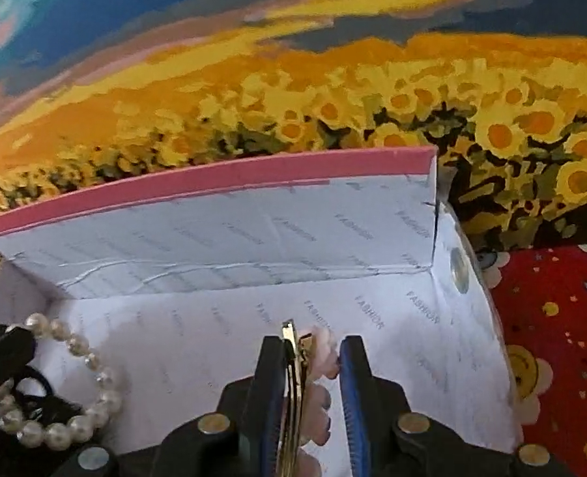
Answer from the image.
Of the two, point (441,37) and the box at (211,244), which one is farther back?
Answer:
The box at (211,244).
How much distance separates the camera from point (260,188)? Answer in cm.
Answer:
16.1 cm.
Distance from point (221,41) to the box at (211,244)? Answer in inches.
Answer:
3.9 in.
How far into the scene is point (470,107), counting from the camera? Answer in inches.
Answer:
6.0 in.
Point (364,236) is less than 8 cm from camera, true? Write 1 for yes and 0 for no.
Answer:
0
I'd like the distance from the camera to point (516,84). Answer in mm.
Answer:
140 mm.
